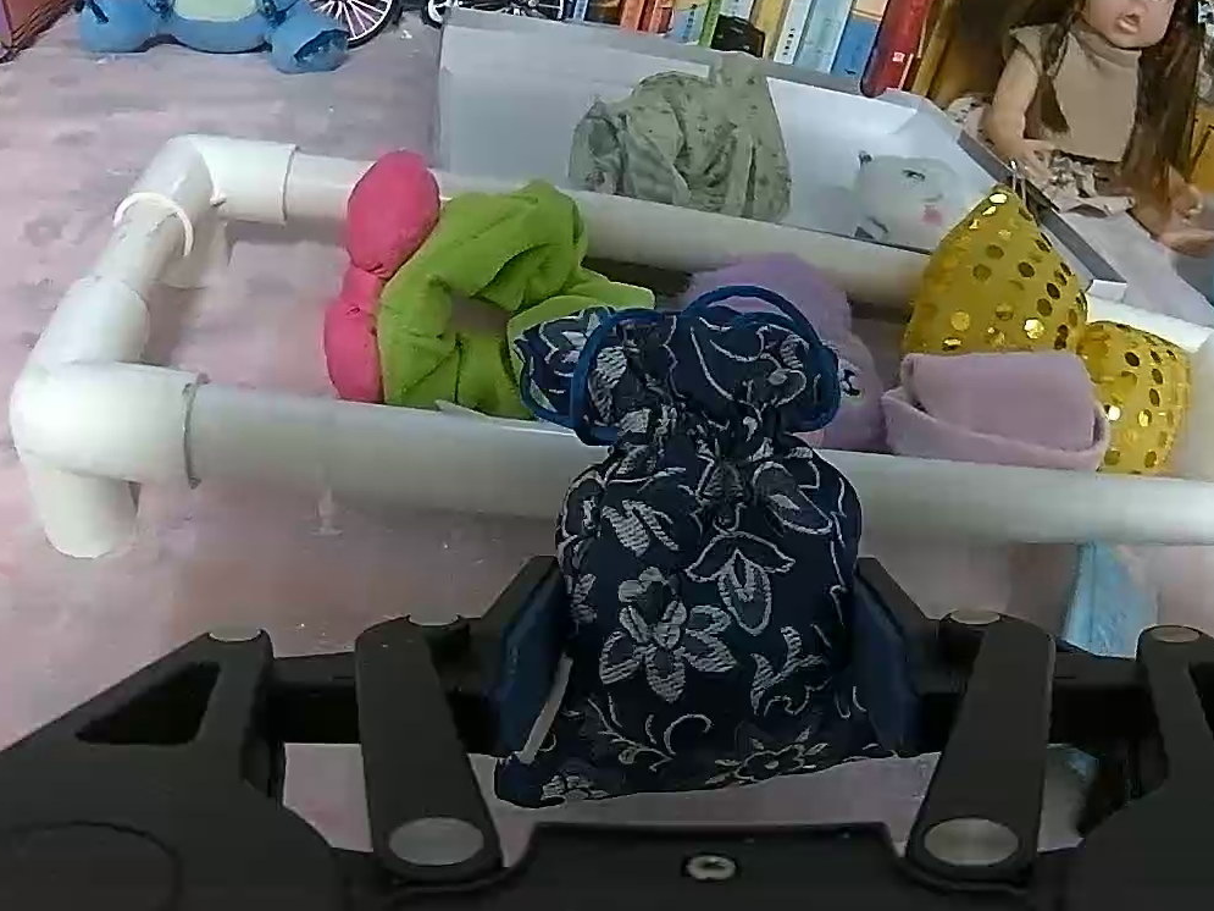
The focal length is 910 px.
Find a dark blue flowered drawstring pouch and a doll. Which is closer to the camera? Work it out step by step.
Dark blue flowered drawstring pouch: at (710, 553), depth ≈ 13.3 cm
Doll: at (1101, 65), depth ≈ 52.5 cm
Depths: 13.3 < 52.5
Closer to the camera: dark blue flowered drawstring pouch
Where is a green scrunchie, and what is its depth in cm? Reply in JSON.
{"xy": [484, 297], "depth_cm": 22.0}
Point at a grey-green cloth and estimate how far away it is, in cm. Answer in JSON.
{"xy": [680, 144], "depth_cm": 33.6}
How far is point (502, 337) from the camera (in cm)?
22.8
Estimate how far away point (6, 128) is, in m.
0.289
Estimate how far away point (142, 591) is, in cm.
16.7
